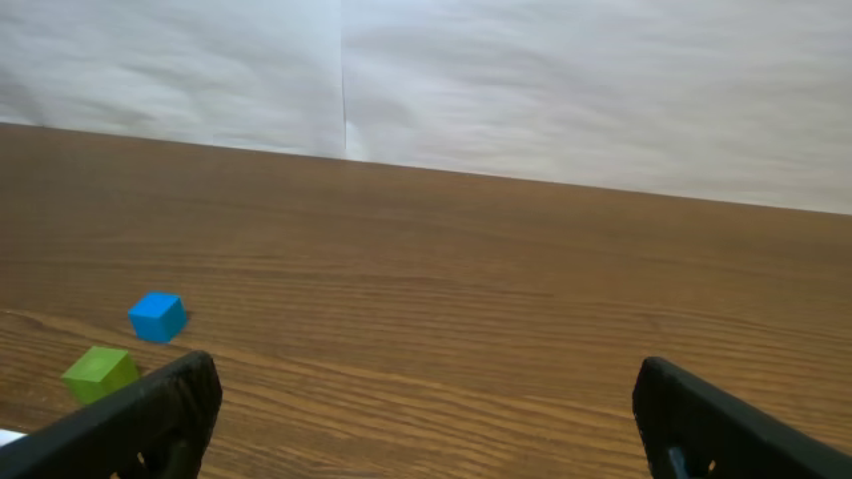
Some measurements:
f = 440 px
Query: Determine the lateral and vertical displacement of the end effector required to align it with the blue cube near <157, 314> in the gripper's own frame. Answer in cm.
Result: Left: 20.1 cm, down: 12.5 cm
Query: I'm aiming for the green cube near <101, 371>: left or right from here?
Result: Left
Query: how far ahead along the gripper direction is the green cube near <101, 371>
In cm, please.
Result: Roughly 12.4 cm
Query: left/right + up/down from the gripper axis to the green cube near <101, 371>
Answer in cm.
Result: Left: 20.5 cm, down: 12.5 cm
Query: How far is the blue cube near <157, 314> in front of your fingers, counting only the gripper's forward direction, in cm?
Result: Roughly 18.2 cm
